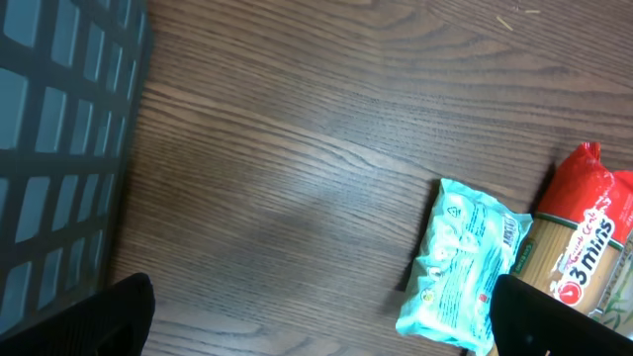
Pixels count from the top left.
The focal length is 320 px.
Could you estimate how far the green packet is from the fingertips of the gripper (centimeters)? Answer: 19.8 cm
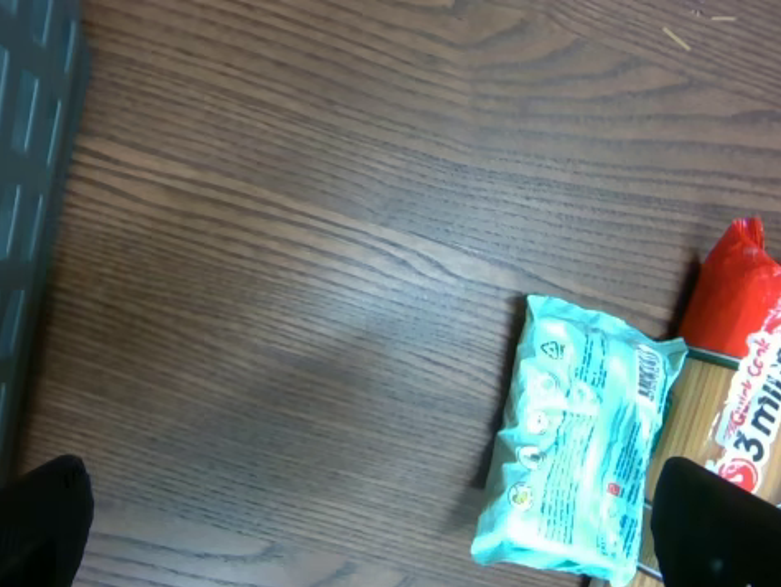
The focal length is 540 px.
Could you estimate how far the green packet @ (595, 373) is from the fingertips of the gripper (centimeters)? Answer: 19.0 cm
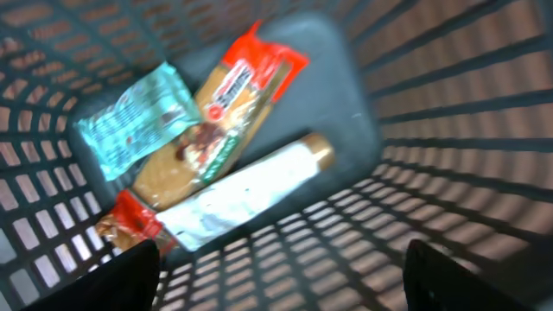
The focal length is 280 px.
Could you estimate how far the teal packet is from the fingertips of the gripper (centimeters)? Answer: 27.7 cm
